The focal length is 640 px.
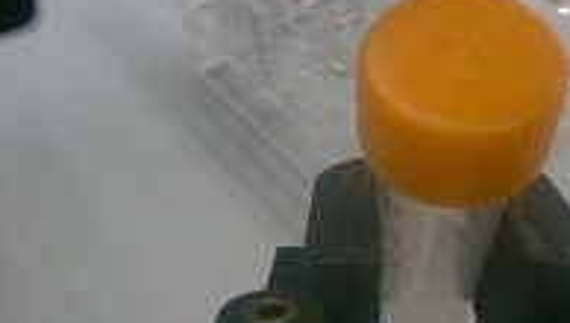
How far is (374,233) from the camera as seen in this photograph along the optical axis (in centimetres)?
8.1

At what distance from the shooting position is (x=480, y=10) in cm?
6.6

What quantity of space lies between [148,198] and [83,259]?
0.103 feet

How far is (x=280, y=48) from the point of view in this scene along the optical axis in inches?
8.19

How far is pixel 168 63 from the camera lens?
0.289m

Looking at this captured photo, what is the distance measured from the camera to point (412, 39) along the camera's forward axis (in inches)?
2.56

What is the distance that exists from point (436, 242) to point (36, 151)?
8.48 inches

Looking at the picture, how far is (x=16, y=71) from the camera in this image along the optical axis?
0.957 ft

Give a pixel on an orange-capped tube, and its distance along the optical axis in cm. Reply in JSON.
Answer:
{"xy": [448, 160], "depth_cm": 6.2}

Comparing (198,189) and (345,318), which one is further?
(198,189)

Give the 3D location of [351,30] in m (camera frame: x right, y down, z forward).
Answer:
(0.020, -0.037, 0.187)

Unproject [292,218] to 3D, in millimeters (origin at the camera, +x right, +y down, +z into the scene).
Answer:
(3, 21, 231)

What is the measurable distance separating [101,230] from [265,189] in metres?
0.059

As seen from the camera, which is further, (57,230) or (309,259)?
(57,230)

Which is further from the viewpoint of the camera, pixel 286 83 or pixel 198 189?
pixel 198 189

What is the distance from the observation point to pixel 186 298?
0.705 ft

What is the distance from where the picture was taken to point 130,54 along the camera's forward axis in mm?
294

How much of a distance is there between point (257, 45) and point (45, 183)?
96 mm
